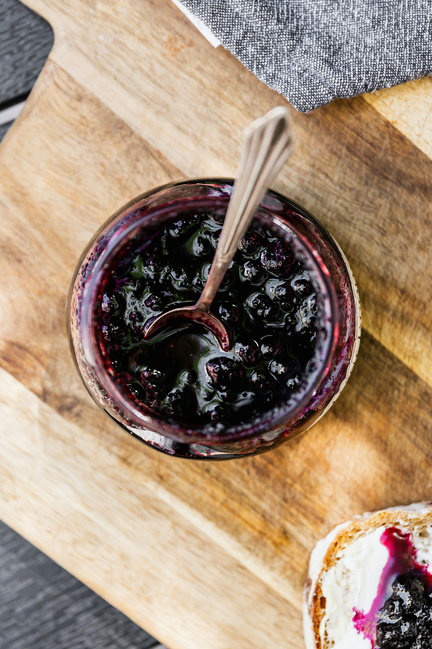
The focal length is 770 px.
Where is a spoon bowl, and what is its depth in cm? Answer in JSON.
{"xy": [189, 319], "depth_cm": 23.9}
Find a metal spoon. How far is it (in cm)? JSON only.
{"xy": [237, 215], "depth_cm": 19.9}
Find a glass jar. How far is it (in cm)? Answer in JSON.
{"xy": [318, 368], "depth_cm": 23.6}
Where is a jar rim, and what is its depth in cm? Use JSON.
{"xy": [154, 217], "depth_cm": 23.9}
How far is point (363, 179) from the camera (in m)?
0.288
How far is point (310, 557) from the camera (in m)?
0.291
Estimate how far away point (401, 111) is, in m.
0.287
